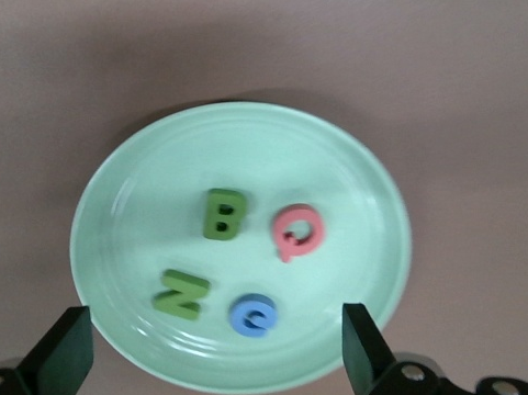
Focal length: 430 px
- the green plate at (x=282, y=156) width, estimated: 196 millimetres
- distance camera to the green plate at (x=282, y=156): 249 millimetres
